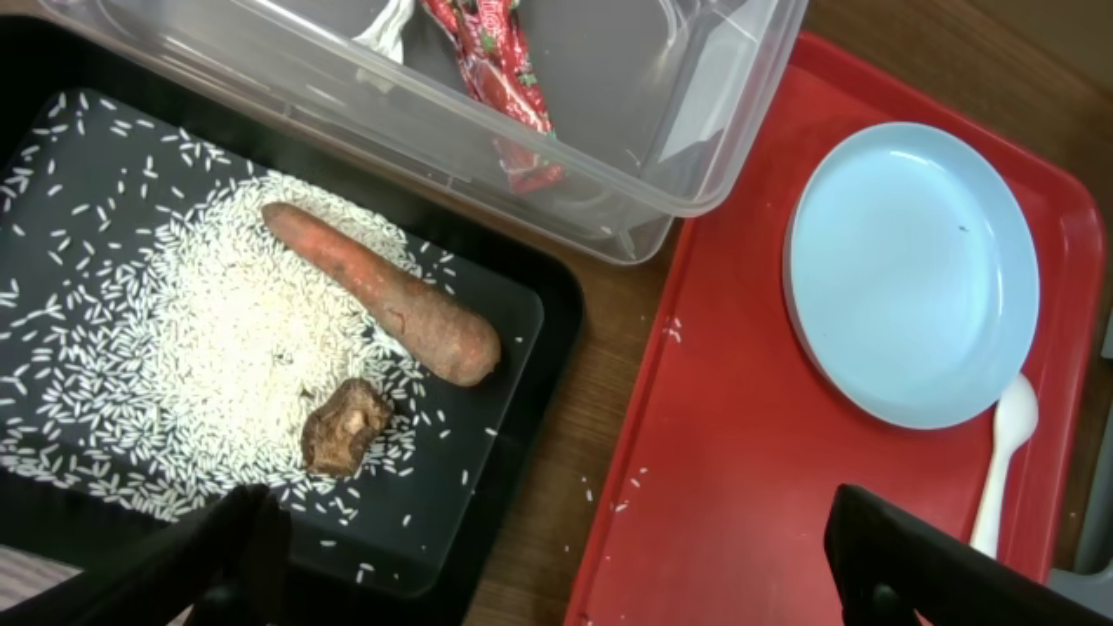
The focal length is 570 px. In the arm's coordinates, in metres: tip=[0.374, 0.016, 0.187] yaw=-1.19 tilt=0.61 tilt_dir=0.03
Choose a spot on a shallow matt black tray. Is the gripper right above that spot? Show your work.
Shallow matt black tray: at (479, 461)
Going straight down, the gripper lands at: (462, 421)
Gap right in the picture ≈ 0.008 m
Gap up in the picture ≈ -0.020 m
Picture right, in the arm's axes = (cos(yaw), sin(yaw)) = (cos(-1.19), sin(-1.19)) = (0.372, -0.928)
Picture up, in the arm's axes = (-sin(yaw), cos(yaw)) = (0.928, 0.372)
Move = gap right × picture right + gap up × picture up = 0.008 × (0.372, -0.928) + (-0.020) × (0.928, 0.372) = (-0.016, -0.015) m
New position = tip + move = (0.374, 0.016) + (-0.016, -0.015) = (0.358, 0.001) m
Length of the move = √((-0.016)² + (-0.015)²) = 0.022 m
Lined up (within 0.02 m)? 0.022 ≥ 0.02, so no
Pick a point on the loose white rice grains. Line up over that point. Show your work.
Loose white rice grains: at (192, 331)
Going straight down, the gripper lands at: (462, 421)
Gap right in the picture ≈ -0.126 m
Gap up in the picture ≈ 0.042 m
Picture right, in the arm's axes = (cos(yaw), sin(yaw)) = (cos(-1.19), sin(-1.19)) = (0.372, -0.928)
Picture up, in the arm's axes = (-sin(yaw), cos(yaw)) = (0.928, 0.372)
Move = gap right × picture right + gap up × picture up = -0.126 × (0.372, -0.928) + 0.042 × (0.928, 0.372) = (-0.008, 0.133) m
New position = tip + move = (0.374, 0.016) + (-0.008, 0.133) = (0.366, 0.149) m
Length of the move = √((-0.008)² + 0.133²) = 0.133 m
Lined up before the move (within 0.02 m)? 0.133 ≥ 0.02, so no
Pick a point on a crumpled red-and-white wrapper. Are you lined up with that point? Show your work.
Crumpled red-and-white wrapper: at (496, 79)
Going straight down, the gripper lands at: (462, 421)
Gap right in the picture ≈ 0.009 m
Gap up in the picture ≈ 0.174 m
Picture right, in the arm's axes = (cos(yaw), sin(yaw)) = (cos(-1.19), sin(-1.19)) = (0.372, -0.928)
Picture up, in the arm's axes = (-sin(yaw), cos(yaw)) = (0.928, 0.372)
Move = gap right × picture right + gap up × picture up = 0.009 × (0.372, -0.928) + 0.174 × (0.928, 0.372) = (0.165, 0.056) m
New position = tip + move = (0.374, 0.016) + (0.165, 0.056) = (0.539, 0.072) m
Length of the move = √(0.165² + 0.056²) = 0.174 m
Lined up (within 0.02 m)? 0.174 ≥ 0.02, so no
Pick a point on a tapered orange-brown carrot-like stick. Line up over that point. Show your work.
Tapered orange-brown carrot-like stick: at (385, 298)
Going straight down, the gripper lands at: (462, 421)
Gap right in the picture ≈ -0.040 m
Gap up in the picture ≈ 0.057 m
Picture right, in the arm's axes = (cos(yaw), sin(yaw)) = (cos(-1.19), sin(-1.19)) = (0.372, -0.928)
Picture up, in the arm's axes = (-sin(yaw), cos(yaw)) = (0.928, 0.372)
Move = gap right × picture right + gap up × picture up = -0.040 × (0.372, -0.928) + 0.057 × (0.928, 0.372) = (0.038, 0.058) m
New position = tip + move = (0.374, 0.016) + (0.038, 0.058) = (0.412, 0.074) m
Length of the move = √(0.038² + 0.058²) = 0.069 m
Lined up before the move (within 0.02 m)? 0.069 ≥ 0.02, so no
